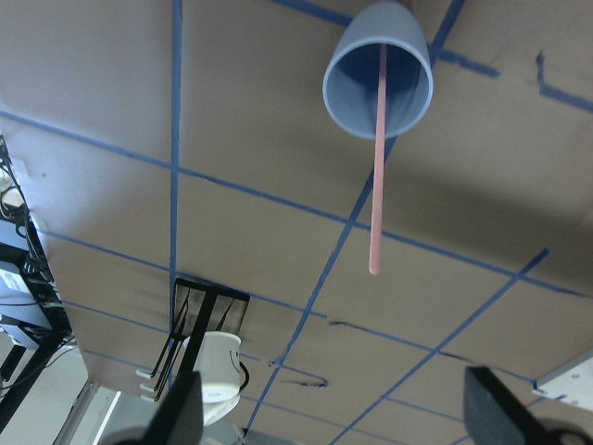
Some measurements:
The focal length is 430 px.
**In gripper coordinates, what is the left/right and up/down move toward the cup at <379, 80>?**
Right 5.2 centimetres / up 15.0 centimetres.

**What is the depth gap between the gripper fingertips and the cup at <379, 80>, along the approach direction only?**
20.1 centimetres.

